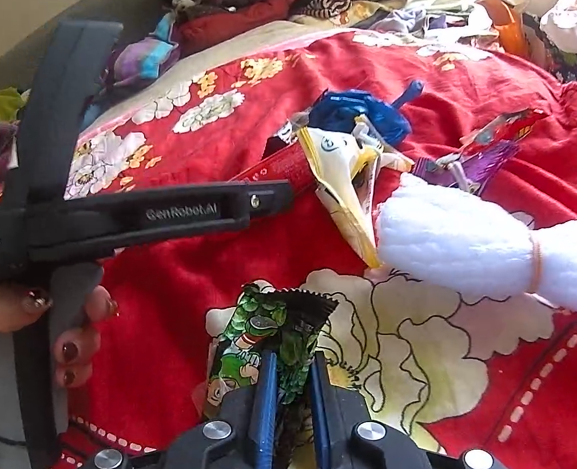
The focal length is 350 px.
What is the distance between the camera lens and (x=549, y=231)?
0.398 ft

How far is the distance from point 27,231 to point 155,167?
0.282 m

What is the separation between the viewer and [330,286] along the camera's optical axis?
17.1cm

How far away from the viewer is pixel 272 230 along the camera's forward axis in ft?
0.674

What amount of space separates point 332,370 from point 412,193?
0.084m

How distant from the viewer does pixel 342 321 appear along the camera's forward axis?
15.6 cm

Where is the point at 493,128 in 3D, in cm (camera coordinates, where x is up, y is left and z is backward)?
(7.3, -13.2, -19.4)

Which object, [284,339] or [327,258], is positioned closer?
[284,339]

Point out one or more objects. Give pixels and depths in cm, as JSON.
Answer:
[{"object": "green wrapper", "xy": [271, 351], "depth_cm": 12.1}]

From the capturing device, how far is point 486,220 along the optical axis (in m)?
0.127

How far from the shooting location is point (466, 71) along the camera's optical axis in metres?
0.308

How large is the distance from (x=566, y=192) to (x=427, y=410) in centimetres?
16.5

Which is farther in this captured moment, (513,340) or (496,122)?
(496,122)

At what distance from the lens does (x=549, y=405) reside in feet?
0.322

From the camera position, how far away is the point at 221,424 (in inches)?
2.99

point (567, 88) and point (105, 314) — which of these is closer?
point (105, 314)

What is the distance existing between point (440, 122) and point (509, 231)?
0.555 feet

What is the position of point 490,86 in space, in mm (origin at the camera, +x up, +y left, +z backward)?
(152, -195, -282)
